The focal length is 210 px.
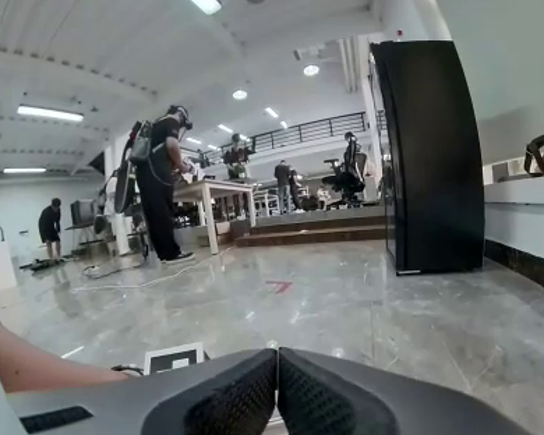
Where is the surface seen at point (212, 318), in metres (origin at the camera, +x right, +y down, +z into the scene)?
(-0.206, 0.342, 0.660)

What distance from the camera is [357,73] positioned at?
595.8 cm

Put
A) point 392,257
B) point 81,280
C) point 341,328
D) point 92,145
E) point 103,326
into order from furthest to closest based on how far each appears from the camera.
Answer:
point 92,145 > point 81,280 > point 392,257 > point 103,326 > point 341,328

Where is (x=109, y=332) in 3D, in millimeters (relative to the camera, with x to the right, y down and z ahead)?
(-588, 391, 582)

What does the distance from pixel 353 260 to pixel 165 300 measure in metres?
1.052

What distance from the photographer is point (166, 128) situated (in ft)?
5.917

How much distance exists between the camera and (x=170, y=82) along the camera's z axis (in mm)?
3239

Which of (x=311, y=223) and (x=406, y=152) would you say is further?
(x=311, y=223)

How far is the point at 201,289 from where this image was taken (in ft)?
3.301

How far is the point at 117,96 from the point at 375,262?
14.860 ft

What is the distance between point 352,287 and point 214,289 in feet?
2.111

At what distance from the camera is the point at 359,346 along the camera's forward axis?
41.3 cm

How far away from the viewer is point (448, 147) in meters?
0.707

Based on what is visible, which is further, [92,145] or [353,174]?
[92,145]

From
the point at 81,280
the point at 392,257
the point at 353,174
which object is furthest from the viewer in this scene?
the point at 353,174

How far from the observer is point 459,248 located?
70.5 cm

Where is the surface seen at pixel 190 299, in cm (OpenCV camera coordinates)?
(-37.3, 36.2, 88.1)

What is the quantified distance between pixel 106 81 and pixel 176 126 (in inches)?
88.04

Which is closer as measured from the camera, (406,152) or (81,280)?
(406,152)

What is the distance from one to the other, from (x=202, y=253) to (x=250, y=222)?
0.919 metres

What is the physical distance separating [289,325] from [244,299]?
0.989 feet

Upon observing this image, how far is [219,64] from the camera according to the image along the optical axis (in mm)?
2981

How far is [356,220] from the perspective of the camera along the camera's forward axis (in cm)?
213.5
